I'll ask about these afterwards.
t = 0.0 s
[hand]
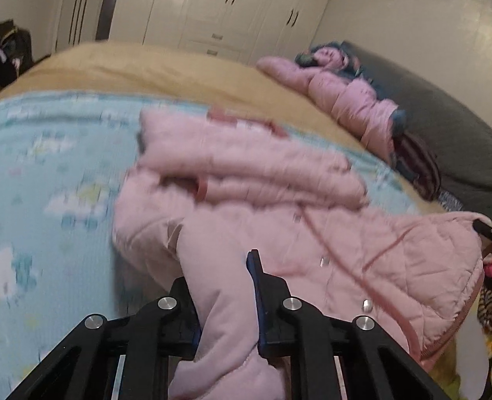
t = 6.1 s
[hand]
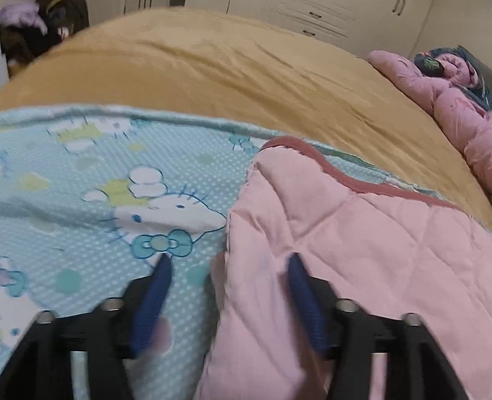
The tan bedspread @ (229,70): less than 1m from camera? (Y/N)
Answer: Y
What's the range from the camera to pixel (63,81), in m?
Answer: 0.287m
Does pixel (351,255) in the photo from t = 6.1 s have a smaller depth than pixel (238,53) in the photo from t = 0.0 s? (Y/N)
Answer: Y
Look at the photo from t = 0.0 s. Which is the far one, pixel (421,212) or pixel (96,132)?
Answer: pixel (421,212)
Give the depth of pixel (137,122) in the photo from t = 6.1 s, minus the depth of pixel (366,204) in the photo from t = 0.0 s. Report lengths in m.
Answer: -0.236m
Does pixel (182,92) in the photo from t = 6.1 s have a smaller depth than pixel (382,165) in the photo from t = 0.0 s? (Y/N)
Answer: Y
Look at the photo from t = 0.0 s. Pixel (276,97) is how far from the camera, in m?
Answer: 1.135m
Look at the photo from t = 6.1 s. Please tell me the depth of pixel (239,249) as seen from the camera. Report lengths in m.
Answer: 0.120m
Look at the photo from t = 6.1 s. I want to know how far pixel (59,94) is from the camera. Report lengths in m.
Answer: 0.264m
